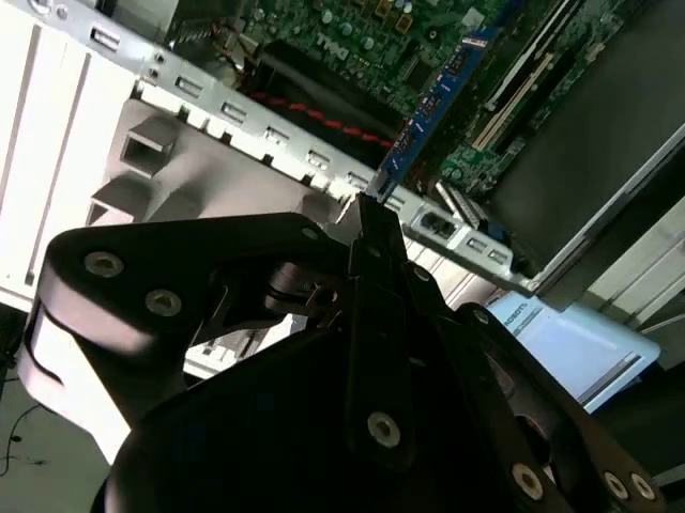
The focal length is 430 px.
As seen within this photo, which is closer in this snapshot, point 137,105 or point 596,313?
point 137,105

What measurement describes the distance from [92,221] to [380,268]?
0.344 meters

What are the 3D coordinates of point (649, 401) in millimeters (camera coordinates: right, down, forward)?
(810, 391, 1102)

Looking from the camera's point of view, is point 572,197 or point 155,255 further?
point 572,197

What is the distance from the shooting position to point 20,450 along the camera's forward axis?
65.90 inches

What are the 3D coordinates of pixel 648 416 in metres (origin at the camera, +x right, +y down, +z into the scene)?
(0.806, 0.429, 1.100)

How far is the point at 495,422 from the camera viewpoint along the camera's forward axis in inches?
3.01

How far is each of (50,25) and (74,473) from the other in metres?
2.133

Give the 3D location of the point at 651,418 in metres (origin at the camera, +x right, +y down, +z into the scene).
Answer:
(0.816, 0.436, 1.103)

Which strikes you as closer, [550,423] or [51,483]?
[550,423]

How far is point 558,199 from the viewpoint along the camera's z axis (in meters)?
0.301

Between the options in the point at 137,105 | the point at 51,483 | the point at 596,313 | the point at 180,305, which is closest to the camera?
the point at 180,305

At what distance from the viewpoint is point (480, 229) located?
0.252m

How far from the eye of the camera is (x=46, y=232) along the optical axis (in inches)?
16.30

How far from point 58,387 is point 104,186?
33.4 centimetres

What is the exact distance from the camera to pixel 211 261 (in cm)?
8.9

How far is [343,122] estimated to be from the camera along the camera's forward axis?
0.208 meters

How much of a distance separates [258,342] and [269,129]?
303 millimetres

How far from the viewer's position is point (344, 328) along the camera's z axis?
0.301ft

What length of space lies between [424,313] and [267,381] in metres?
0.051

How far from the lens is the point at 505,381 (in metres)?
0.109

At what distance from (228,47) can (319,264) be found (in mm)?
222

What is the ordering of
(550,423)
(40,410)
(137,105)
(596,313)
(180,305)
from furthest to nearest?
(40,410) > (596,313) > (137,105) > (550,423) > (180,305)
